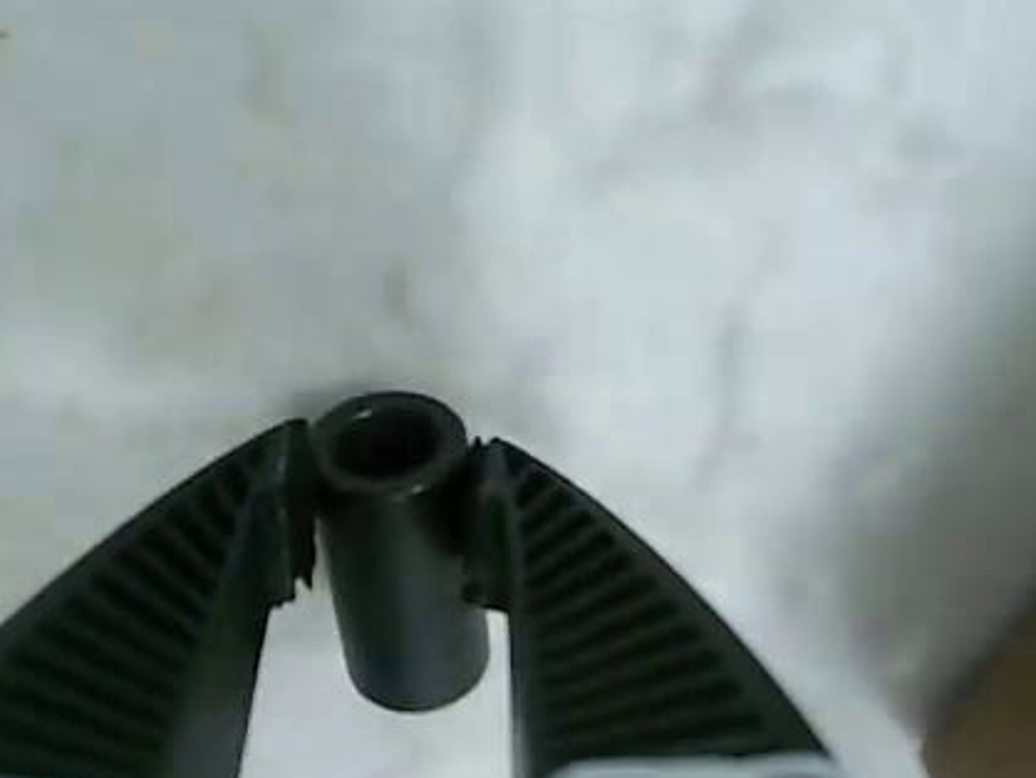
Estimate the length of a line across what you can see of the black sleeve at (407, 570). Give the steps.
True size ≈ 3.7 cm
Edges: (391, 391), (420, 709)
Size in pixels = √((420 - 391)² + (709 - 391)²) = 319 px
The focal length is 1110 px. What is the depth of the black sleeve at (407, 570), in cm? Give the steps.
Depth = focal length × true size / size in pixels = 1110 × 3.7 / 319 = 12.9 cm
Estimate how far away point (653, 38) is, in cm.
11.3
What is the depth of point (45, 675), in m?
0.091
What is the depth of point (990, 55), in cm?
11.2
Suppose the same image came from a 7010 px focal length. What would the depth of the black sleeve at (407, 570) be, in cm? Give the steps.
Depth = focal length × true size / size in pixels = 7010 × 3.7 / 319 = 81.3 cm
